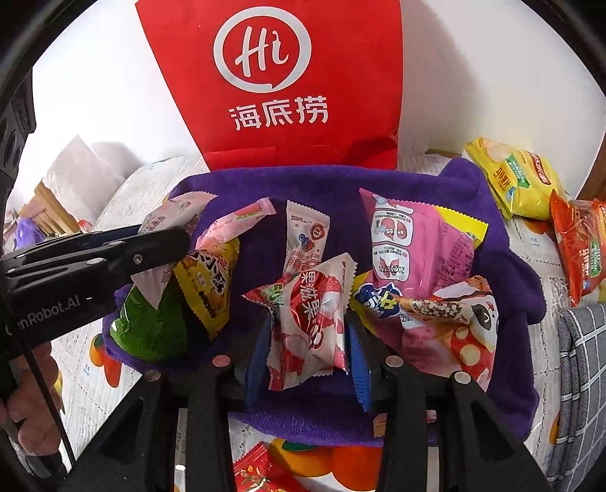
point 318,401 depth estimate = 4.9 inches.
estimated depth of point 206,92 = 6.6 inches.
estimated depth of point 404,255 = 5.0 inches.
